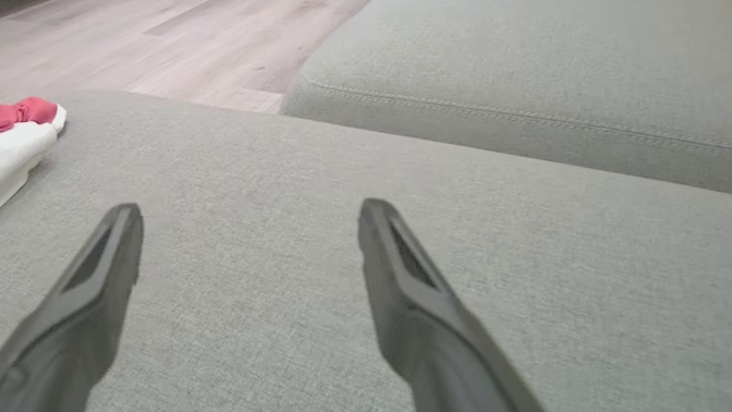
Depth estimate for the point at [56, 128], please. Answer in centimeters. 43.2
Out of the point at [547, 138] and the point at [324, 302], which is closer in? point at [324, 302]
depth of the point at [170, 339]
Answer in centimeters. 26.0
Guess how far the point at [633, 311] is from the lens. Answer in centimeters. 29.5
If I'm looking through this camera, how far away is the point at [672, 158] in centimeters? 56.1
What's the depth to the point at [523, 317] in centimeters? 28.6
